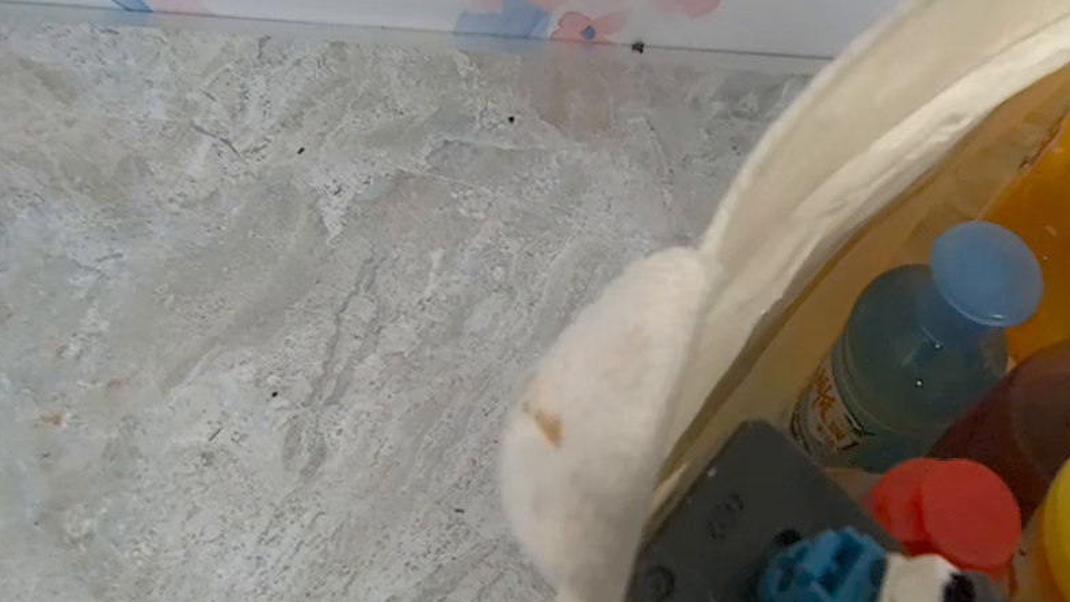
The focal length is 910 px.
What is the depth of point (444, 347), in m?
0.40
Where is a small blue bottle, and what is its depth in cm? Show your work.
Pixel: (910, 369)
Edges: (862, 294), (972, 405)
Size in pixels = sqrt((972 - 862)**2 + (405 - 294)**2) = 156 px
Physical size ~ 4.6 cm
Distance from the camera = focal length * physical size / size in pixels = 910 * 4.6 / 156 = 26.8 cm
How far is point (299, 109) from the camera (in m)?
0.45
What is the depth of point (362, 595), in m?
0.35
